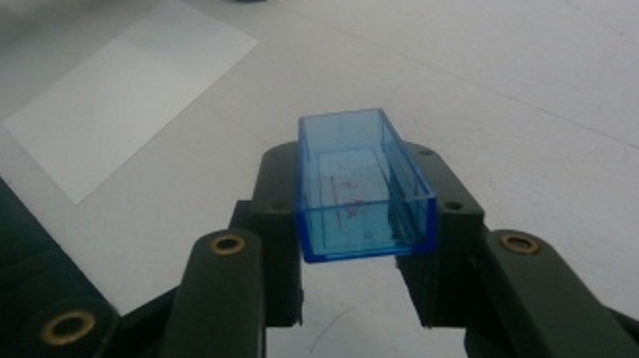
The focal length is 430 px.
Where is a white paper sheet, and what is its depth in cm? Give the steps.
Position in the image: (90, 121)
Opposite edges: (39, 164), (206, 15)
Apparent size = sqrt((206 - 39)**2 + (164 - 15)**2) = 224 px
Actual size ~ 14.7 cm
Depth = focal length * actual size / apparent size = 430 * 14.7 / 224 = 28.2 cm
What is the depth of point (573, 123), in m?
0.20
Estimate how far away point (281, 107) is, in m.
0.24
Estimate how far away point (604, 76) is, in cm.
21.4
